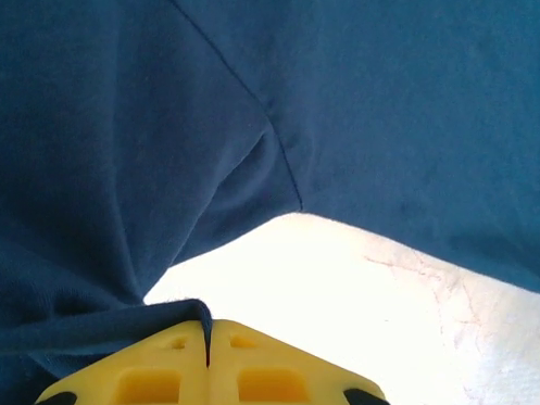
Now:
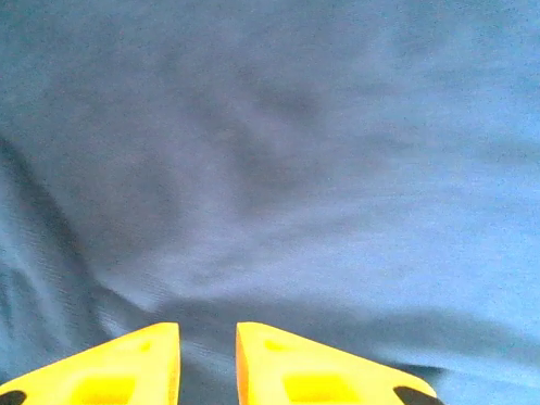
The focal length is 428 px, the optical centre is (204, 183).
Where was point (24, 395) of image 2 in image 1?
on the gripper
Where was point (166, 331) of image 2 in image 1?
on the gripper
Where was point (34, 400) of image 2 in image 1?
on the gripper
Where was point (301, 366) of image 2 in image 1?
on the gripper
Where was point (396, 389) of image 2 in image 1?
on the gripper
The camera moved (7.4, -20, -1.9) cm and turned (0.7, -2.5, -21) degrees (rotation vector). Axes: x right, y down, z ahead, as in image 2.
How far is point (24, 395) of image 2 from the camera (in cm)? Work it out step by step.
Same point in image 1: it moves with the camera, so can't triangulate
Estimated depth ≈ 6.2 cm
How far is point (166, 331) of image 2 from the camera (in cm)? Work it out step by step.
Same point in image 1: it moves with the camera, so can't triangulate
Estimated depth ≈ 8.3 cm
